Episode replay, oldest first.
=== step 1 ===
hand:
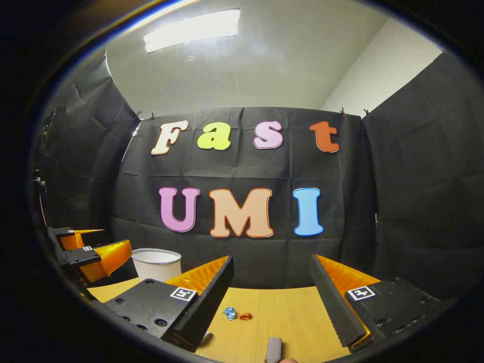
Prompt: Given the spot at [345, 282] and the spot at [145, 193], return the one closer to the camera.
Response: The spot at [345, 282].

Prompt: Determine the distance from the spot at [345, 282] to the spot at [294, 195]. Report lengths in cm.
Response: About 103.6 cm.

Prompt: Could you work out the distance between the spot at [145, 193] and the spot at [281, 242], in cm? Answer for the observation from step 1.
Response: About 115.2 cm.

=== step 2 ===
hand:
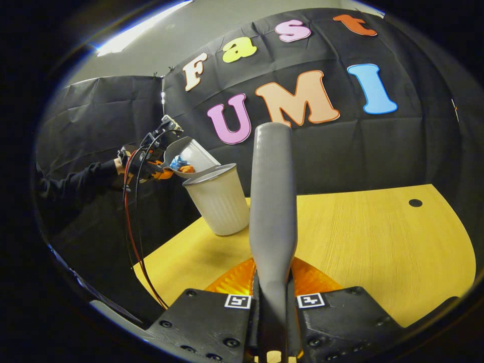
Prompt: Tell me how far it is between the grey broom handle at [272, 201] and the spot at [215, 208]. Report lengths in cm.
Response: About 39.7 cm.

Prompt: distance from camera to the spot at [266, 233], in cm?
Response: About 9.1 cm.

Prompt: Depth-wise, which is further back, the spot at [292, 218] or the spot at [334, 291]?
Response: The spot at [292, 218].

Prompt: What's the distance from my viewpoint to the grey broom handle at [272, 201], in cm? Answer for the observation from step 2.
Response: About 9.6 cm.

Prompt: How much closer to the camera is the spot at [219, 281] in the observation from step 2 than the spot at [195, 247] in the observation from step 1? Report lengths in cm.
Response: 94.5 cm.

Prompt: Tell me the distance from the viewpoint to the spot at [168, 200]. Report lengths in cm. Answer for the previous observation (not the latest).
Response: About 116.1 cm.

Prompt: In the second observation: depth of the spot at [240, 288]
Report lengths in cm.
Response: About 7.5 cm.

